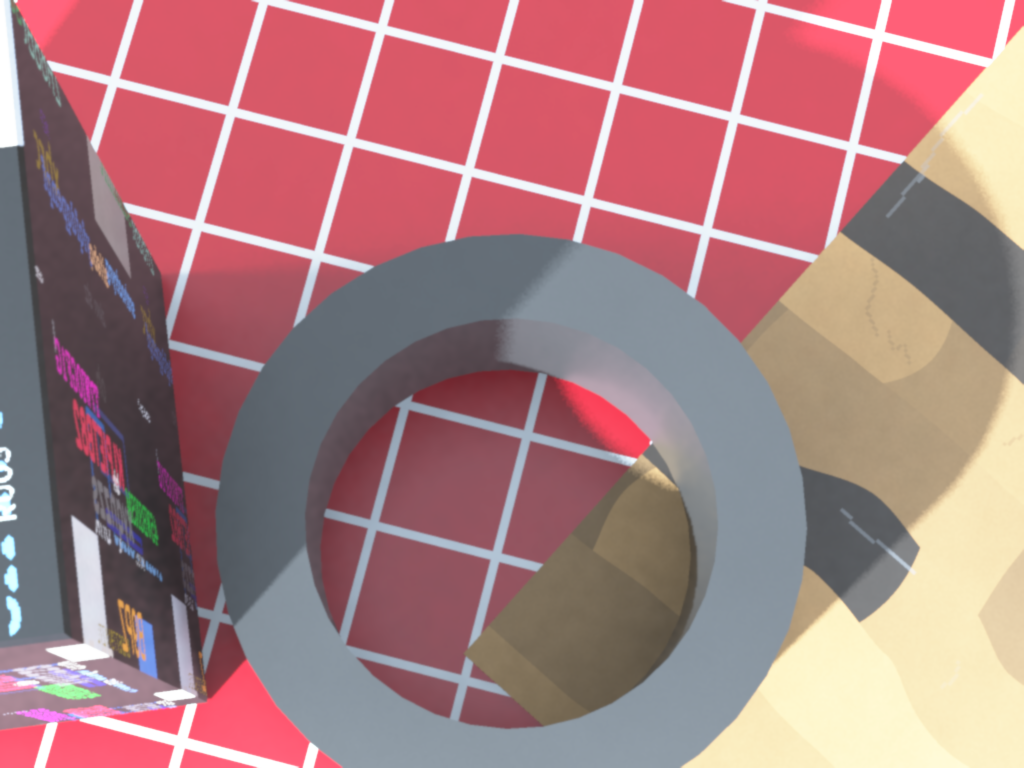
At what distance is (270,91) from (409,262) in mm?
76

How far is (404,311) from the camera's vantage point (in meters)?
0.41

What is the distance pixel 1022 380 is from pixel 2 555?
24.7cm

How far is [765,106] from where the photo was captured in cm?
47.2

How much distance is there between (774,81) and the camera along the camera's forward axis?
0.47 m

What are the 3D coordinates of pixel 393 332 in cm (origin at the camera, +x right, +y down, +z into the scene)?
(-2.2, -1.0, 41.0)

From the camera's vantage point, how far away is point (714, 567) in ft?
1.32

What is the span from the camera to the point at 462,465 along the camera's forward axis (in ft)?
1.49

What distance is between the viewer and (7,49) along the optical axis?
0.30 metres

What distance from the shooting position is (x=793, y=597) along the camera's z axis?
1.321 feet

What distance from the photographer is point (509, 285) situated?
0.41 meters

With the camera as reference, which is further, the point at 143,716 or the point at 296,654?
the point at 143,716

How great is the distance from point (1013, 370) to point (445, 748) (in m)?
0.15

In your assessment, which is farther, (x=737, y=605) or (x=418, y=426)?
(x=418, y=426)

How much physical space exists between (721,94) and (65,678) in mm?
204

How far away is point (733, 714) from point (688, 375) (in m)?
0.06

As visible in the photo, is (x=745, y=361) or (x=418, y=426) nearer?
(x=745, y=361)

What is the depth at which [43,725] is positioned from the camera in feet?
1.45

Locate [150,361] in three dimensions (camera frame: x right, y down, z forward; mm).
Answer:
(-69, -4, 419)

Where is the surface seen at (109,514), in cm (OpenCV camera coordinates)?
(-6.1, 2.0, 33.6)

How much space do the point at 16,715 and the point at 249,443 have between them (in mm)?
66
